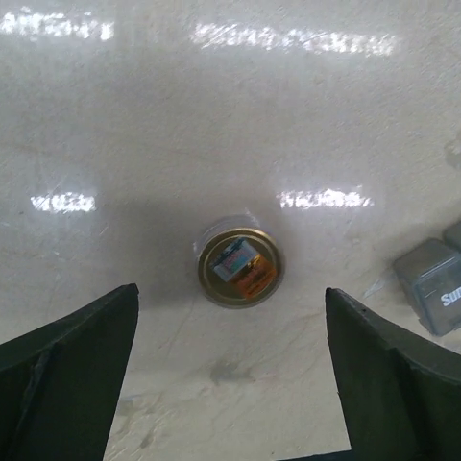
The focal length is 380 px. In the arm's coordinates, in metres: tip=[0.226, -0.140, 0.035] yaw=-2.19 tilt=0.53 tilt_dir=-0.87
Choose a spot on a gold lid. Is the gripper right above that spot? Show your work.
Gold lid: pixel (224, 293)
Where the gripper would land: (227, 282)
Error right in the image: about -0.002 m
Error up in the image: about -0.005 m
Image right, in the arm's axes = (cos(yaw), sin(yaw)) = (cos(-2.19), sin(-2.19)) = (-0.580, -0.814)
Image up, in the arm's axes = (-sin(yaw), cos(yaw)) = (0.814, -0.580)
Move = error right * image right + error up * image up = -0.002 * (-0.580, -0.814) + (-0.005) * (0.814, -0.580) = (-0.003, 0.005) m
New position = tip + move = (0.226, -0.140) + (-0.003, 0.005) = (0.223, -0.135) m
Distance to move = sqrt((-0.003)^2 + 0.005^2) = 0.006 m
Lined up (within 0.02 m)? 0.006 < 0.02, so yes
